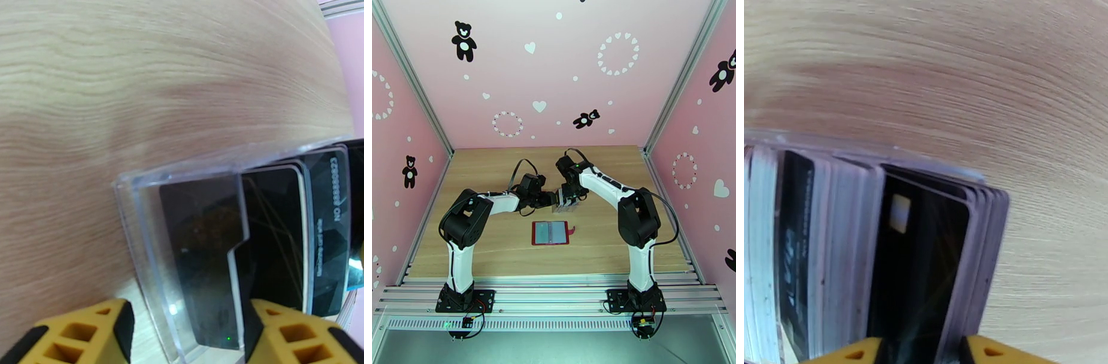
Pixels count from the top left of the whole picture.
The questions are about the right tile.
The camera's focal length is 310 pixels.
Tell me how to nudge the arm so it's aiming right at the black chip card located at (x=925, y=274). (in cm) Count right and up as positive. -> [-0.1, 2.6]
Ignoring left-right and up-down, how far ahead of the fingers along the gripper's pointing direction is the black chip card located at (x=925, y=274) in cm? -> 0.9
